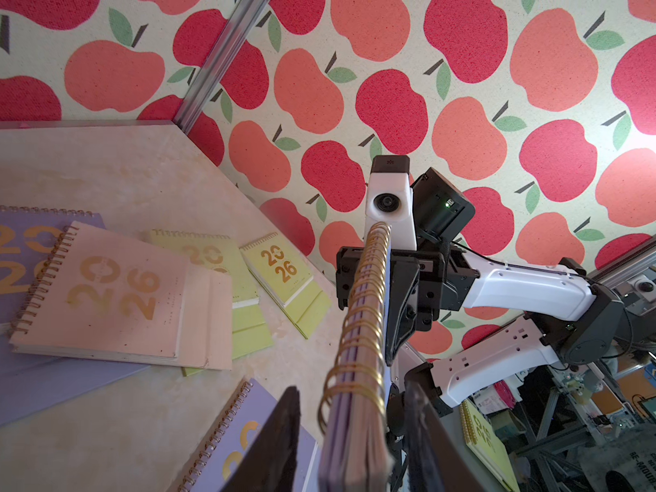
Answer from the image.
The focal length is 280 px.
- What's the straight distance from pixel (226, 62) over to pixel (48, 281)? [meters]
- Around 0.574 meters.
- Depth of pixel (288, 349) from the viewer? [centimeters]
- Around 50.9 centimeters.
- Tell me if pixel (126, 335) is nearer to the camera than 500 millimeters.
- Yep.
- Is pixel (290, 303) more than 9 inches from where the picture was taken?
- Yep.
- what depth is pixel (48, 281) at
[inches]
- Around 12.2 inches.
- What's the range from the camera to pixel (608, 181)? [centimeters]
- Around 58.5 centimeters.
